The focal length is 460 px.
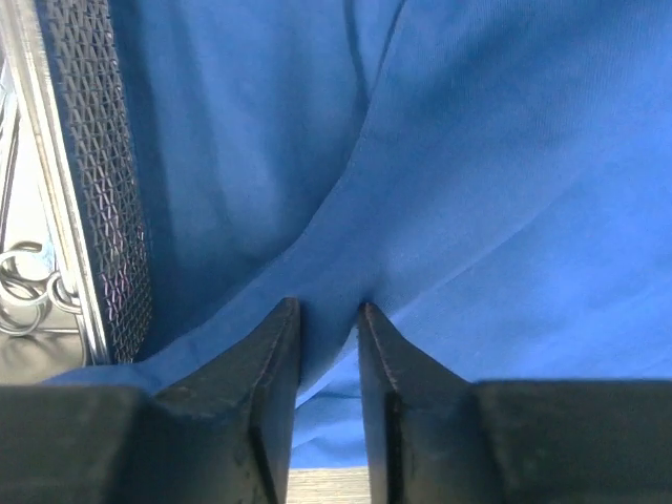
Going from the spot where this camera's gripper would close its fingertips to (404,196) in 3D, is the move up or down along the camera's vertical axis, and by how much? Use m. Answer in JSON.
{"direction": "up", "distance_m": 0.041}

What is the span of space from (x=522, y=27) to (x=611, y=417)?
16.2 cm

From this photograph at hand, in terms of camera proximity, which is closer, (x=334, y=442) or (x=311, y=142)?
(x=311, y=142)

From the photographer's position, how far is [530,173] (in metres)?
0.164

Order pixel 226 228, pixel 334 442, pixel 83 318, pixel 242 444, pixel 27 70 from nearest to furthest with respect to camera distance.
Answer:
pixel 242 444 < pixel 27 70 < pixel 83 318 < pixel 226 228 < pixel 334 442

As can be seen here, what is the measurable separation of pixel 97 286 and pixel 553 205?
0.182 meters

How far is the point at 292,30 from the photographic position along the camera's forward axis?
172 mm

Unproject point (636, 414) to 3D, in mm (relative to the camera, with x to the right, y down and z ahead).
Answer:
(22, 12, 33)

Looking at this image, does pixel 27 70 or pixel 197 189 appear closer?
pixel 27 70

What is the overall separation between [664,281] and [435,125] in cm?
14.0

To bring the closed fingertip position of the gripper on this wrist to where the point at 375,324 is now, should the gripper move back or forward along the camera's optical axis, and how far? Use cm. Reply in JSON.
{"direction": "back", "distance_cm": 3.2}

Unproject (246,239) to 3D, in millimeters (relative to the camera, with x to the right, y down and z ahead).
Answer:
(-41, -5, 208)

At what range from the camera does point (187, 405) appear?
0.067 m

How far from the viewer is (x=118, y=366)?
168mm

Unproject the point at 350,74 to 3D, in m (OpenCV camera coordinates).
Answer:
(0.006, -0.069, 0.177)

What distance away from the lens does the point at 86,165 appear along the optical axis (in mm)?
147

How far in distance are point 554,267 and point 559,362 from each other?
61 mm

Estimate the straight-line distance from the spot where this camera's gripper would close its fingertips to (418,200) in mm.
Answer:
54

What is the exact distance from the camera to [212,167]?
0.196 m

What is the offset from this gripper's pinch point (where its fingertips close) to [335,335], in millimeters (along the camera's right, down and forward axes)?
(3, 9, 8)

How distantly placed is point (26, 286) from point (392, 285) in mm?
184

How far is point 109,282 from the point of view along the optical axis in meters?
0.166

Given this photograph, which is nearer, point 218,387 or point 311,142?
point 218,387

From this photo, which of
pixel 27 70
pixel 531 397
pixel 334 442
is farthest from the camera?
pixel 334 442

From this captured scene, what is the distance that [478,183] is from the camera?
0.163 meters

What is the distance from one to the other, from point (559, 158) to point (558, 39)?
40 millimetres

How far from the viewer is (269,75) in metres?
0.179
